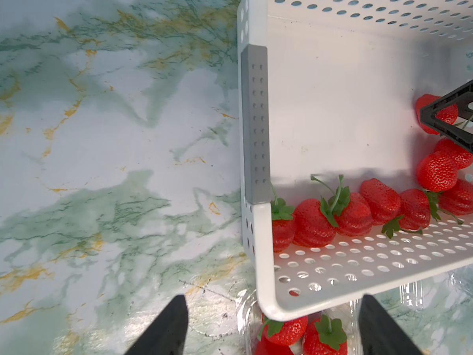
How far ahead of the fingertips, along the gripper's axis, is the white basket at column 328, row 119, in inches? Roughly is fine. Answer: approx. 7 in
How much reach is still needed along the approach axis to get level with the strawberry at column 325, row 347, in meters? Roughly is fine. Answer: approx. 0.08 m
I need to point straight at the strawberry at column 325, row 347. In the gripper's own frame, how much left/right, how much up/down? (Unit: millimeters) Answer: right by 51 mm, then down by 152 mm
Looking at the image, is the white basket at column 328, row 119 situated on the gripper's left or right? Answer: right
